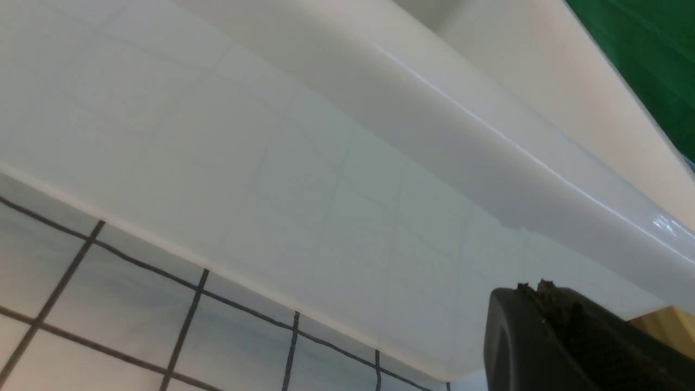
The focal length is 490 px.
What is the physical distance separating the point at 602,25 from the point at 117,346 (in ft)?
2.187

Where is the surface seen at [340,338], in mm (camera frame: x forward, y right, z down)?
(262, -5, 73)

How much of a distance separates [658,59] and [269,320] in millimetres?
656

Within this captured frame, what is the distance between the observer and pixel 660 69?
65.9cm

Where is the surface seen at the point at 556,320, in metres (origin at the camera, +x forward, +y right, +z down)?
(0.099, 0.042, 0.024)

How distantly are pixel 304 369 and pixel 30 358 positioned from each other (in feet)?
0.369

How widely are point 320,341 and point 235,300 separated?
0.048 meters

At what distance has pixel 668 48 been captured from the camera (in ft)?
2.102

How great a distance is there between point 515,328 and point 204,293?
0.560 ft

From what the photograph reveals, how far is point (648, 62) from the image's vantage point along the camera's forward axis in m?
0.655

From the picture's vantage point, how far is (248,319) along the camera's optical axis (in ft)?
0.776

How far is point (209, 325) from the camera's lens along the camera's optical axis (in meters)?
0.223

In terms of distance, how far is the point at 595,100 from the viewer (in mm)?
294

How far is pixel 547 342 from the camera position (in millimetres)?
92

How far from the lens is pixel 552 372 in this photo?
84mm

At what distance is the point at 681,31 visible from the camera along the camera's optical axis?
2.049ft

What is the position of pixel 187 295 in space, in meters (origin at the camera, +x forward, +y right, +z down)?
(0.227, -0.075, 0.043)

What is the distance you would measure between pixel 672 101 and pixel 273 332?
69.2cm
